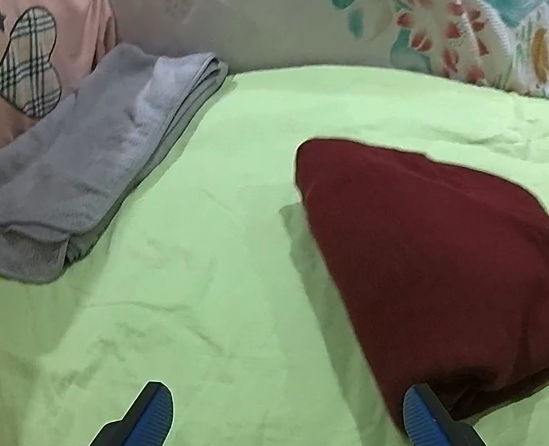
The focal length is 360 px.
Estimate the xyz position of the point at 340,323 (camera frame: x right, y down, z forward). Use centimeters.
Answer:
(5.1, 7.6, 26.2)

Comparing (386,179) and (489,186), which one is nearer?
(386,179)

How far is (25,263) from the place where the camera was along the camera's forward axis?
340 millimetres

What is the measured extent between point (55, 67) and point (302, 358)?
63.8 cm

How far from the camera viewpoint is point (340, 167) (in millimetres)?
297

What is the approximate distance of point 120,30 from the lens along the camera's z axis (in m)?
0.625

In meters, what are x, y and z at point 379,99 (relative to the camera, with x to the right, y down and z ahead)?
(0.165, -0.207, 0.542)

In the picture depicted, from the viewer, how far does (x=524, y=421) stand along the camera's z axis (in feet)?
0.571

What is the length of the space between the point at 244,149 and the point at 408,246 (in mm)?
318

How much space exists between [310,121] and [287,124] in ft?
0.112

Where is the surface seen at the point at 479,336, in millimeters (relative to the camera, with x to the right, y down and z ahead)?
(111, 57, 163)

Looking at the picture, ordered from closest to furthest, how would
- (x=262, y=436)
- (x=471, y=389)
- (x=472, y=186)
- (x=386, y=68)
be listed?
(x=471, y=389)
(x=262, y=436)
(x=472, y=186)
(x=386, y=68)

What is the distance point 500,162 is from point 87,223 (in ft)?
1.758

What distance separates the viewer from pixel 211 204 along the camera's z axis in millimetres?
401

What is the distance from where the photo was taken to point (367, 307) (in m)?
0.210

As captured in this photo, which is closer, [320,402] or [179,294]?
[320,402]

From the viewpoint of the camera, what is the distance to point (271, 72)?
632 mm

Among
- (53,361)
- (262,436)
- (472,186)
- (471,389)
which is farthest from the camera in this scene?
(472,186)

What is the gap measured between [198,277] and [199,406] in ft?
0.406

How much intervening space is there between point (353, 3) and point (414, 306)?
575 mm

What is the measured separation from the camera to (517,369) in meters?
0.174

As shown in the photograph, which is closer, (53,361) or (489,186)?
(53,361)

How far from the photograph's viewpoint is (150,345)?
0.263m
